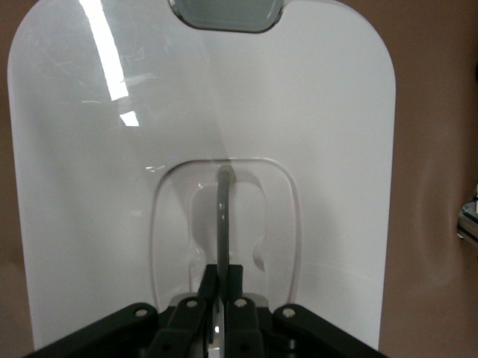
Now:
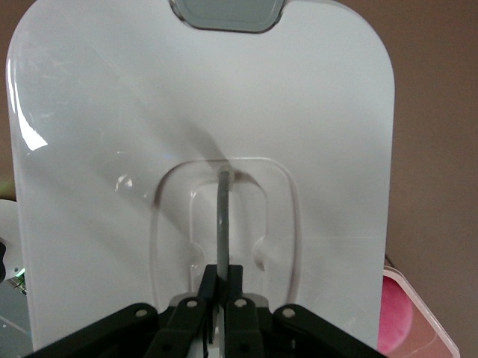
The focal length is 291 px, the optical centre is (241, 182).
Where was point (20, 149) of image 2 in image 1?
moved
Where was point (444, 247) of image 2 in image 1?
hidden
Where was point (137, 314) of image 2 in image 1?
on the gripper
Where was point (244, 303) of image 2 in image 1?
on the gripper
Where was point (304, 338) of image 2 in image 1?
on the gripper
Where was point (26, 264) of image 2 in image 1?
moved
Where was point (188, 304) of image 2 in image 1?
on the gripper
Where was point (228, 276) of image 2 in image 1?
on the gripper
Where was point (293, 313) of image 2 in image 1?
on the gripper
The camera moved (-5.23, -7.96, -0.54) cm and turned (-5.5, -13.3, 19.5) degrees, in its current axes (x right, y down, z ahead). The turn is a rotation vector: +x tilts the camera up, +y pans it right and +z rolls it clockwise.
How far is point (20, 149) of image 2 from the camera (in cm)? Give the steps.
In image 1: it moved, so can't triangulate
Depth ≈ 17.2 cm
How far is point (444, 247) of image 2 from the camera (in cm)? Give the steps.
In image 1: hidden, so can't triangulate
Depth ≈ 58.2 cm
